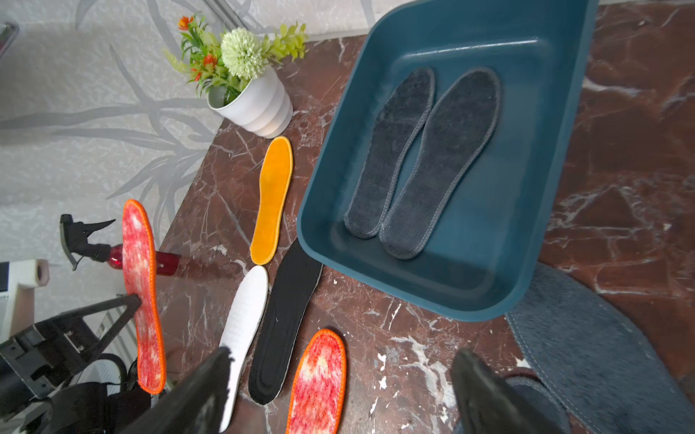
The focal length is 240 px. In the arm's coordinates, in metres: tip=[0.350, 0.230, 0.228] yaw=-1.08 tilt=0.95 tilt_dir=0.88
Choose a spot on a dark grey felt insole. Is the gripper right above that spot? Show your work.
Dark grey felt insole: at (462, 121)
Spot straight below the gripper: (432, 338)
Offset right in the picture ≈ 0.070 m
Offset up in the picture ≈ 0.237 m
Picture right, in the arm's axes = (cos(yaw), sin(yaw)) = (cos(-1.08), sin(-1.08)) = (0.471, -0.882)
Picture up, in the arm's axes = (-sin(yaw), cos(yaw)) = (0.882, 0.471)
Move = offset right × picture right + offset up × picture up = 0.070 × (0.471, -0.882) + 0.237 × (0.882, 0.471) = (0.242, 0.050) m
Goal = tip + move = (0.350, 0.230) + (0.242, 0.050) = (0.592, 0.280) m
Length of the move = √(0.242² + 0.050²) = 0.247 m
Lined up (within 0.02 m)? 0.247 ≥ 0.02, so no
